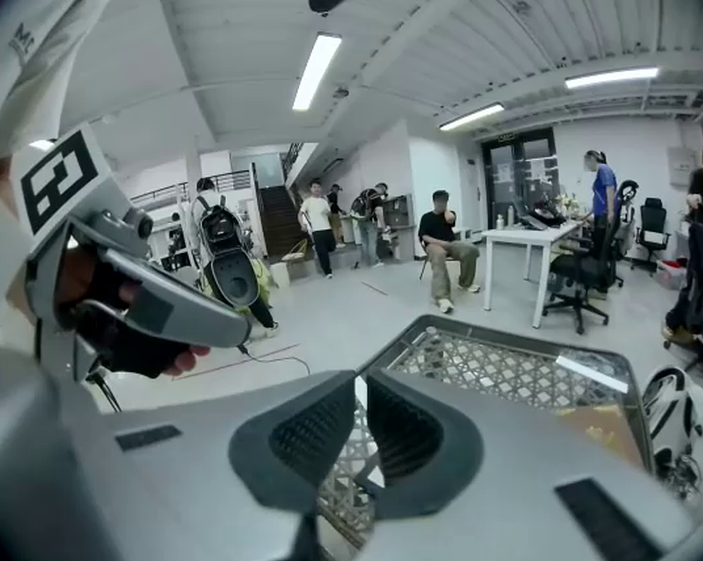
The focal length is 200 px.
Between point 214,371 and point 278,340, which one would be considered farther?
point 278,340

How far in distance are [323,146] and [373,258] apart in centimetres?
257.6

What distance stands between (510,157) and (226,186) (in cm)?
943.2

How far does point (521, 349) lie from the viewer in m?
0.398

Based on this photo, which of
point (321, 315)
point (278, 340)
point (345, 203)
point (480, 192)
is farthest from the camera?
point (345, 203)

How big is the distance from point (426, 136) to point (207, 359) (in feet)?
15.618

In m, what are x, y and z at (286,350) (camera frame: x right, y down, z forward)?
(-0.565, 0.614, 1.646)

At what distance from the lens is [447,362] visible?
1.434 feet

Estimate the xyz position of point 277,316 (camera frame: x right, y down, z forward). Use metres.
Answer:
(-0.889, 0.437, 2.294)

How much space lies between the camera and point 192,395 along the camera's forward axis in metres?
1.175

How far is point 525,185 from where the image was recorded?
3.295 metres

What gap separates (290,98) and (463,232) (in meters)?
3.701

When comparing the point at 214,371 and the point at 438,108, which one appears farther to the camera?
the point at 438,108

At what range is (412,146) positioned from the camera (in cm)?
306.5

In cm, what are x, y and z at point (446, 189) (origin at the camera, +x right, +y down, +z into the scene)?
(194.5, -185.9, 358.6)

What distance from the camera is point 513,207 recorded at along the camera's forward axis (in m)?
1.538

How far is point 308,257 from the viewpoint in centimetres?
381.8

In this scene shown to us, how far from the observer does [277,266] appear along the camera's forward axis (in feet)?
10.508

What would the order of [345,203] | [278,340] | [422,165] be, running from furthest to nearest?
1. [345,203]
2. [422,165]
3. [278,340]

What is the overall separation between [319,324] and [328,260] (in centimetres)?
173.7

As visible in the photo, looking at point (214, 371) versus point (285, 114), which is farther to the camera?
point (285, 114)

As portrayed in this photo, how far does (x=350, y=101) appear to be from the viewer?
2134mm

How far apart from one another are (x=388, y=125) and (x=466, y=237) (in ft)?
8.985
